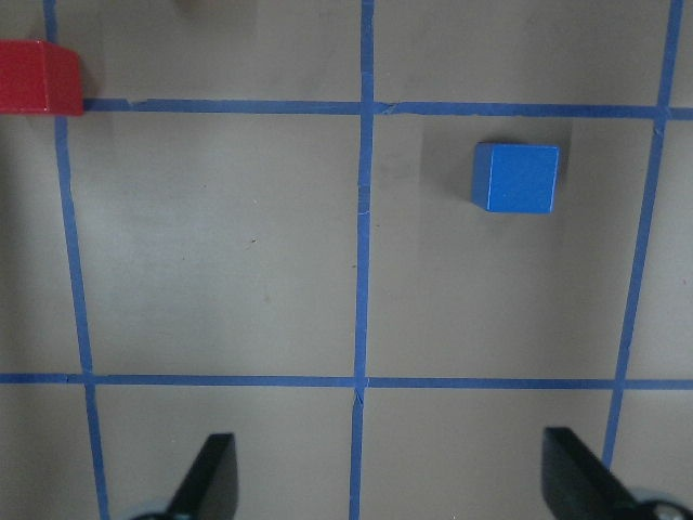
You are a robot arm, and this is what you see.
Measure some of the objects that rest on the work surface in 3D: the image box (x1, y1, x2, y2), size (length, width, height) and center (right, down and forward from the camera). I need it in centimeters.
- blue cube: [472, 143, 559, 213], [5.2, 4.9, 5.2], [12.6, -6.5, 39.1] cm

